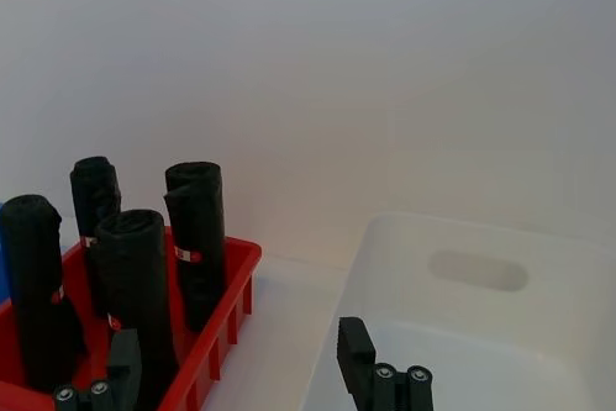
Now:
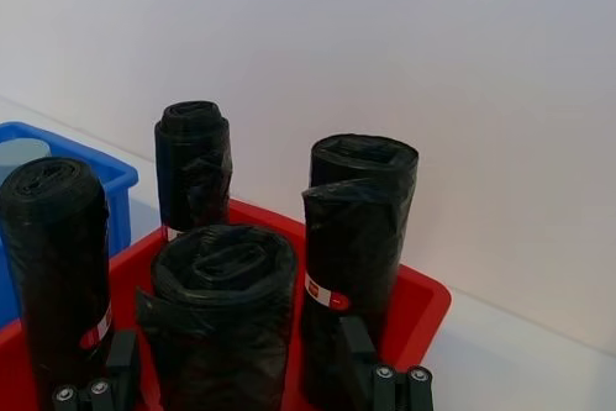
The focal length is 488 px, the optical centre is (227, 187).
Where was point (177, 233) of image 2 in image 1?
[91, 239]
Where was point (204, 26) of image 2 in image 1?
[81, 106]
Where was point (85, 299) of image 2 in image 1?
[52, 271]
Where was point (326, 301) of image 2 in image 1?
[188, 258]
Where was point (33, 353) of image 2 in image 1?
[19, 315]
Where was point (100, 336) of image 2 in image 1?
[61, 296]
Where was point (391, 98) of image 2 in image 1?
[214, 140]
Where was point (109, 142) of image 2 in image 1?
hidden
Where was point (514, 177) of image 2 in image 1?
[291, 178]
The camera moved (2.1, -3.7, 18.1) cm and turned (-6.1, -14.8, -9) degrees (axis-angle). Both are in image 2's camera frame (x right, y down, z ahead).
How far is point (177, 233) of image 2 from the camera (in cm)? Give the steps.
In image 1: (91, 239)
Lens distortion: small
Without the rotation = (91, 239) rotated by (6.1, 14.8, 9) degrees = (218, 175)
Shift in y = 175 - 233 = -58 px
Pixels from centre = 175 - 187 = -12 px
Depth = (focal length * move down - pixels from centre * move ahead) / shift = (488 * (-3.7) - (-12) * 18.1) / (-58) = (-1805.6 - (-217.2)) / (-58) = -1588.4 / (-58) = 27.4 cm
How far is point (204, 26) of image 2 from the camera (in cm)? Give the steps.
In image 1: (81, 106)
Lens distortion: small
Without the rotation = (81, 106) rotated by (6.1, 14.8, 9) degrees = (227, 44)
Shift in x = 227 - 204 = 23 px
Pixels from centre = 227 - 227 = 0 px
Depth = (focal length * move right - pixels from centre * move ahead) / shift = (488 * 2.1 - 0 * 18.1) / 23 = (1024.8 - 0) / 23 = 1024.8 / 23 = 44.6 cm
